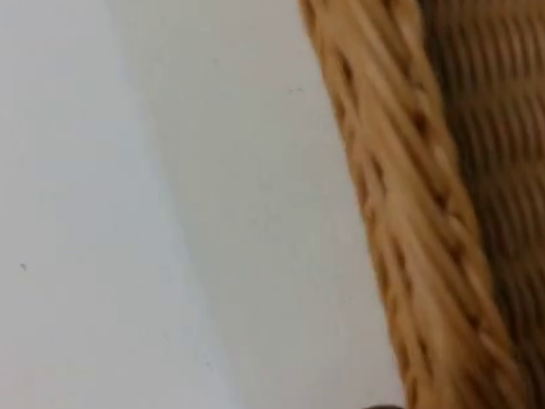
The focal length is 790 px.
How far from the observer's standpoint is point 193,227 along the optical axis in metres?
0.206

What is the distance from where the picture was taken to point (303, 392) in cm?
21.1

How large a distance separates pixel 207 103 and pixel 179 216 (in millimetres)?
31

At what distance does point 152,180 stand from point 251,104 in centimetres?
3.5

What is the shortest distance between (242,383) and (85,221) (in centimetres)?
5.8

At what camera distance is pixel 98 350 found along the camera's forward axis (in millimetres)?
194

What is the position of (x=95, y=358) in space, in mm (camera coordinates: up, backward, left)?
(-37, -194, 43)

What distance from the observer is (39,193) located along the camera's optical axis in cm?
19.3

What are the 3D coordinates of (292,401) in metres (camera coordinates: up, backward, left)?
(-0.053, -0.210, -0.005)

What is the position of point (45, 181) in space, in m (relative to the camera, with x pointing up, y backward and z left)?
(0.005, -0.194, 0.054)

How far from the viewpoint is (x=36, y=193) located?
192 mm

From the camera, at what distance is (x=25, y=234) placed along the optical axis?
0.625ft

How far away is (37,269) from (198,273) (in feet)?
0.128

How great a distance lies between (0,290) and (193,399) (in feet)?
0.176

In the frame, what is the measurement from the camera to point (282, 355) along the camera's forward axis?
212mm

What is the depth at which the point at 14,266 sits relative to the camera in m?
0.189

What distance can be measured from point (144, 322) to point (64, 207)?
0.111 feet

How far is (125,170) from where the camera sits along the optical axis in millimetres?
201
